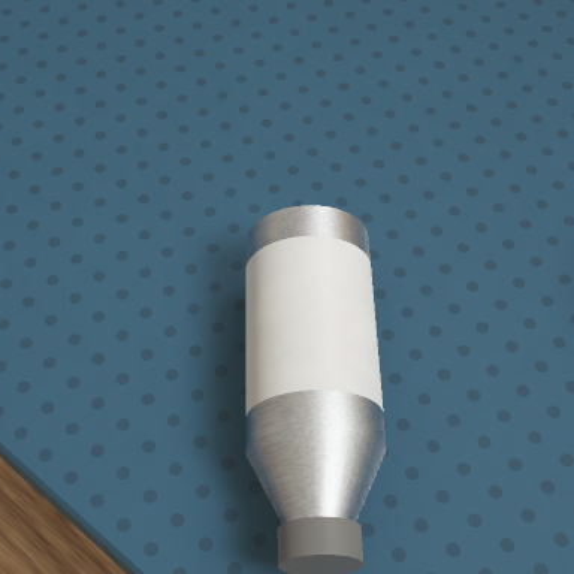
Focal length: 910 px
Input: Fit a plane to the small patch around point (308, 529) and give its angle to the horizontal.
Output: 17 deg
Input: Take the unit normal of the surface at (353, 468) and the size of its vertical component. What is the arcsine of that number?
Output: 45 deg
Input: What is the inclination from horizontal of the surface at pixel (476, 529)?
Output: 0 deg
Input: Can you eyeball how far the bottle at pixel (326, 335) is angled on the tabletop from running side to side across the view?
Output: 89 deg
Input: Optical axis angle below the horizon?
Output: 59 deg
